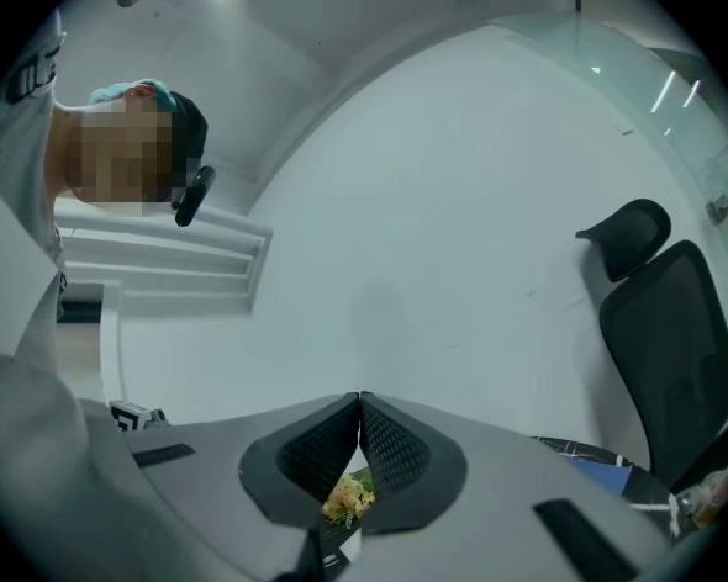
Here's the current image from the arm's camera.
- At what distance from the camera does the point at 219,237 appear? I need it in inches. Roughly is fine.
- Around 41 inches.
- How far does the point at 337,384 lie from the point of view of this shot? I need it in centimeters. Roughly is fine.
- I'd say 80 centimeters.
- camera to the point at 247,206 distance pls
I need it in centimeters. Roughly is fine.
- Roughly 159 centimeters.
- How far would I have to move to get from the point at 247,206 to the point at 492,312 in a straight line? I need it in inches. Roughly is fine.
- Looks like 83 inches.
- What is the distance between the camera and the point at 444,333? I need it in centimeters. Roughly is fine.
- The depth is 58 centimeters.
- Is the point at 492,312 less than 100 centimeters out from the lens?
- yes
